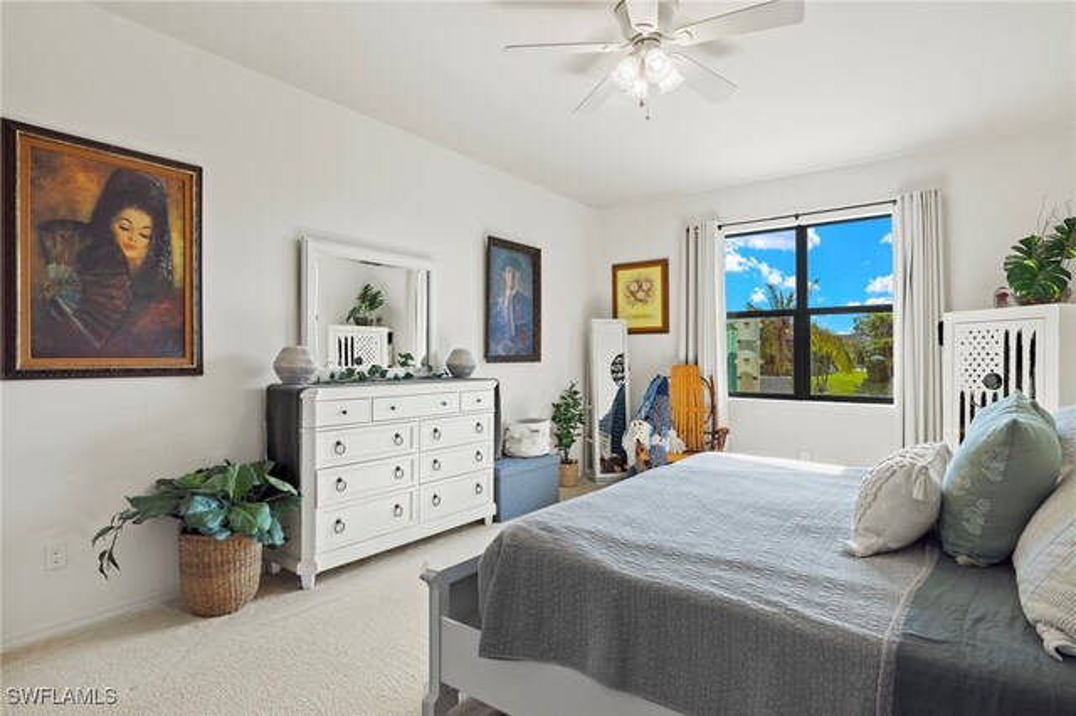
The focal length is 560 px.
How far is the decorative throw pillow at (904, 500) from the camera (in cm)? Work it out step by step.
Opposite edges: (946, 445), (847, 552)
Actual size ≈ 40.2 cm
Size in the image = sqrt((946 - 847)^2 + (552 - 445)^2) = 146 px
Distance from the camera = focal length * actual size / size in the image = 560 * 40.2 / 146 = 154.2 cm
